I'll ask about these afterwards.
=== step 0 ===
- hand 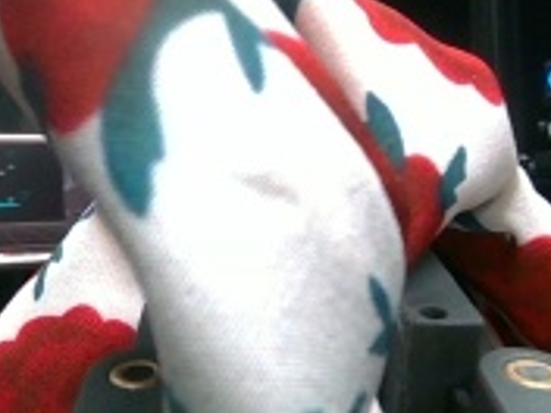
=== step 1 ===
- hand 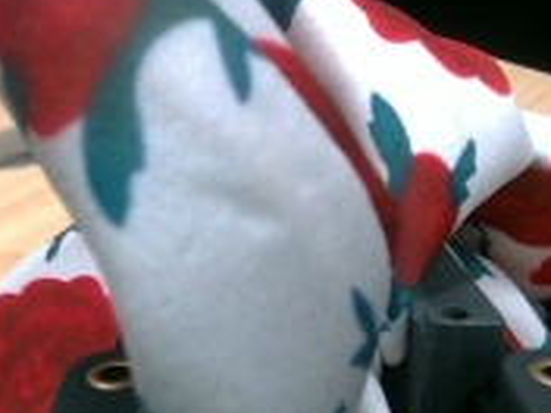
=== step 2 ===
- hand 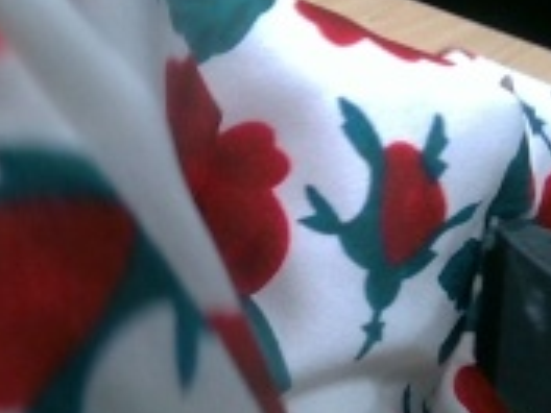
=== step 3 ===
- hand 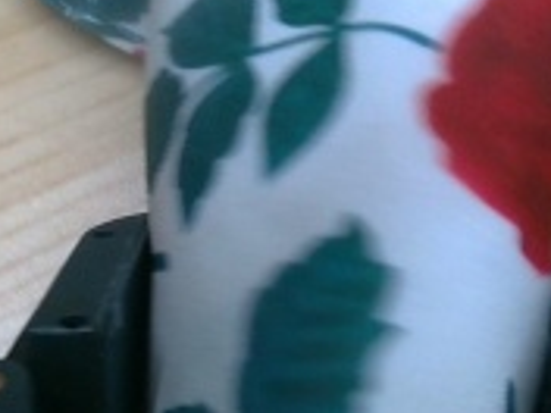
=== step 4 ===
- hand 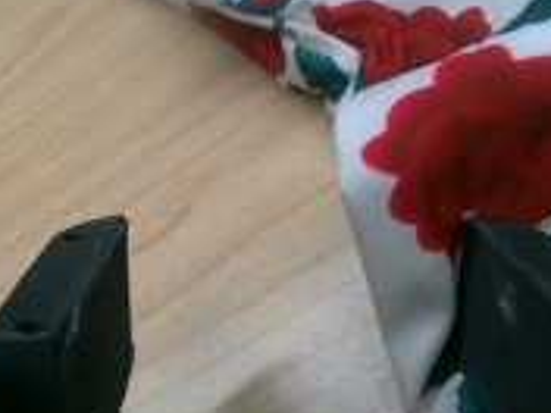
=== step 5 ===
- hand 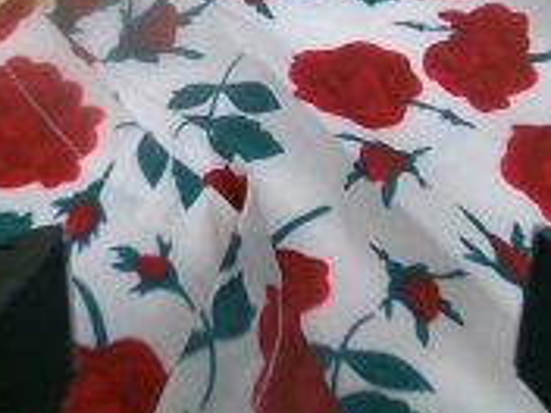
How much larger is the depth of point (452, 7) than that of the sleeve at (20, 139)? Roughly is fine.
About 28 mm.
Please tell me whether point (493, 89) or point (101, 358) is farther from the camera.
Point (493, 89).
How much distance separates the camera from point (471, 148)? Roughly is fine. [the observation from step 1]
About 89 mm.
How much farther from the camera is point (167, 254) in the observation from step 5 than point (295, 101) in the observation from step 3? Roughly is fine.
79 mm.
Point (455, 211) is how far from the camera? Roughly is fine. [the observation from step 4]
About 96 mm.
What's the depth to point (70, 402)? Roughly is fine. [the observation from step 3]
About 68 mm.
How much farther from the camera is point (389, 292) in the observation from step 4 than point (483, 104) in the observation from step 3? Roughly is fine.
31 mm.
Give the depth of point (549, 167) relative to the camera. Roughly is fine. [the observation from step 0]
About 1441 mm.
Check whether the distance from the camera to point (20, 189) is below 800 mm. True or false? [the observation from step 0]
False.
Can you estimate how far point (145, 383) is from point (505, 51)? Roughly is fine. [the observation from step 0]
About 1542 mm.
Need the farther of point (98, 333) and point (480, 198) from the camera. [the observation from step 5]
Point (480, 198).
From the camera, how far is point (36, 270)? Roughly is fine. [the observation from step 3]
About 117 mm.
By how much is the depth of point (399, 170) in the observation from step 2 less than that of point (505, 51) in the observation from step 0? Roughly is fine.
1401 mm.
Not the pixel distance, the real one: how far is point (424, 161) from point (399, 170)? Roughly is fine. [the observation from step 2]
About 4 mm.
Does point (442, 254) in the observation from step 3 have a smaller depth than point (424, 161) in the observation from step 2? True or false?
True.
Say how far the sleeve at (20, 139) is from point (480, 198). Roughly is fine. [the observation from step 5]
About 106 mm.
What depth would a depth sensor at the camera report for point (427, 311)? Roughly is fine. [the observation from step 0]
About 84 mm.
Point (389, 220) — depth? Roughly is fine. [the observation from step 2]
About 89 mm.
